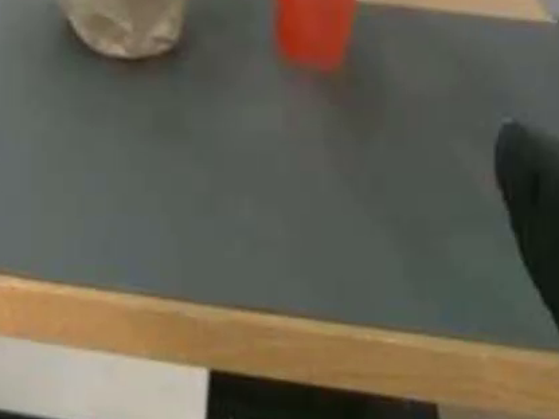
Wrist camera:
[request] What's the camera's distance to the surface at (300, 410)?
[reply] Around 1.381 m.
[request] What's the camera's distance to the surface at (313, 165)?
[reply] Around 0.383 m.
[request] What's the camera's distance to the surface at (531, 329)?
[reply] Around 0.300 m.
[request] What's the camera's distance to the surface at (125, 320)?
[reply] Around 0.285 m.
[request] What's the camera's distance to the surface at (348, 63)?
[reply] Around 0.499 m.
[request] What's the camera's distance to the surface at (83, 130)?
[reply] Around 0.379 m.
